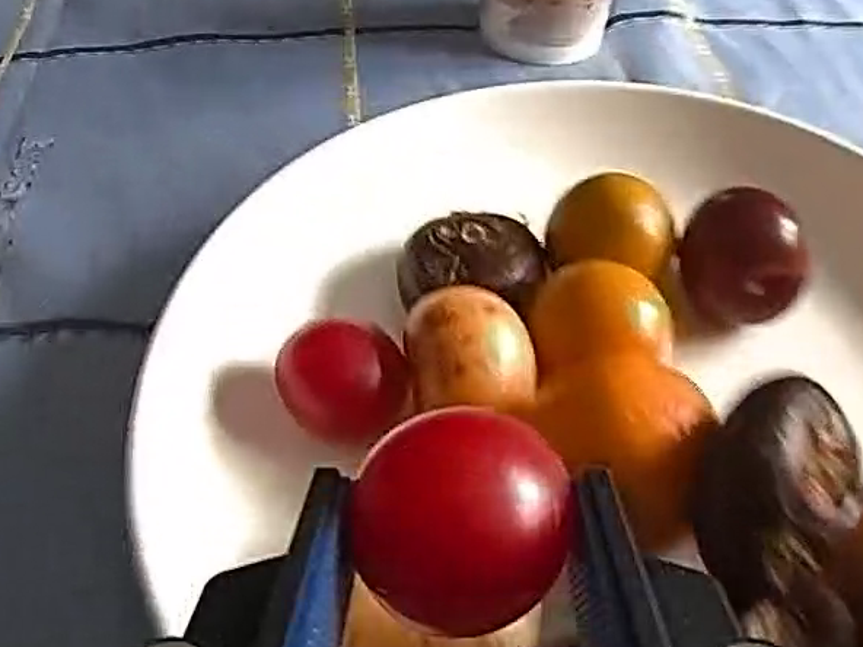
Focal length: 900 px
Operator: How wide is the red tomato at pixel <458, 503> where the fingers would close on it?
(A) 2.9 centimetres
(B) 10.9 centimetres
(C) 5.6 centimetres
(D) 1.5 centimetres
Robot: (A)
Operator: Next: the red tomato at pixel <458, 503> or the large orange fruit at pixel <636, 418>, which is closer to the camera?
(A) the red tomato
(B) the large orange fruit
Robot: (A)
Operator: Calculate the distance from the red tomato at pixel <458, 503> to the large orange fruit at pixel <636, 418>.
(A) 8.0 centimetres
(B) 77.0 centimetres
(C) 17.1 centimetres
(D) 36.3 centimetres
Robot: (A)
